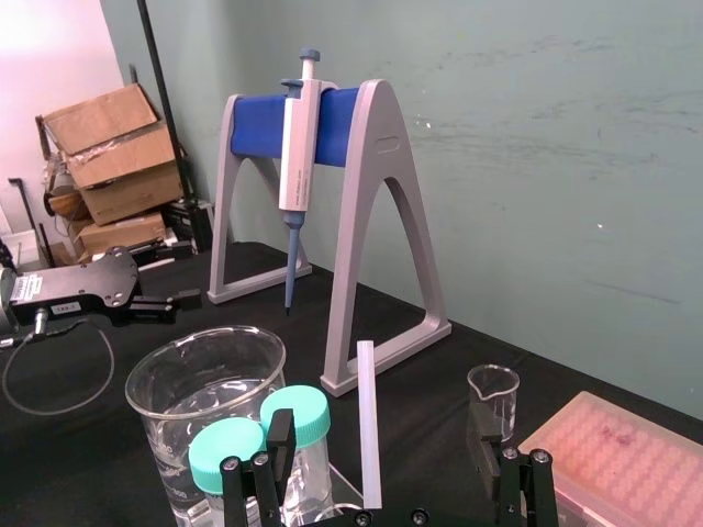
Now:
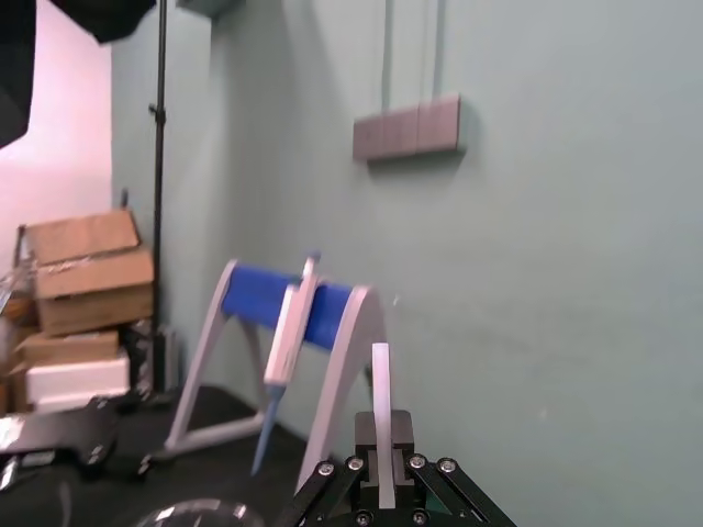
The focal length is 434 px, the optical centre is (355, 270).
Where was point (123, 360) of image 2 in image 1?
[172, 239]
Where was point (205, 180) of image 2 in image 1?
[206, 31]
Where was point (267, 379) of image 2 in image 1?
[281, 209]
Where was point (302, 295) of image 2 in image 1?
[305, 105]
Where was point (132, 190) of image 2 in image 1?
[138, 66]
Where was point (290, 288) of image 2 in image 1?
[290, 99]
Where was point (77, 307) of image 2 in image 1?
[116, 194]
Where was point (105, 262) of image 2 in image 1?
[130, 144]
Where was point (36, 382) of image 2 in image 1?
hidden
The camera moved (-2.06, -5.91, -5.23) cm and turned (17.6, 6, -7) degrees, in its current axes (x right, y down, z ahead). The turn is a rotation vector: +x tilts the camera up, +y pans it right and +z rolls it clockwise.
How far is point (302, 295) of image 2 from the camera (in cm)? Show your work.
Match in image 1: (305, 105)
Lens distortion: small
With the camera's turn undone = (305, 105) rotated by (-17.6, -6, 7) degrees = (275, 237)
Parallax in y = 237 − 295 = -58 px
Pixels from centre = 237 − 270 = -33 px
Depth = (focal length × move down − pixels from centre × move ahead) ÷ parallax = (434 × (-5.91) − (-33) × (-5.23)) ÷ (-58) = (-2564.94 − 172.59) ÷ (-58) = -2737.53 ÷ (-58) = 47.2 cm
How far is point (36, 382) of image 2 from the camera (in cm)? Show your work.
Match in image 1: hidden, so can't triangulate
Depth by eye ≈ 151.1 cm
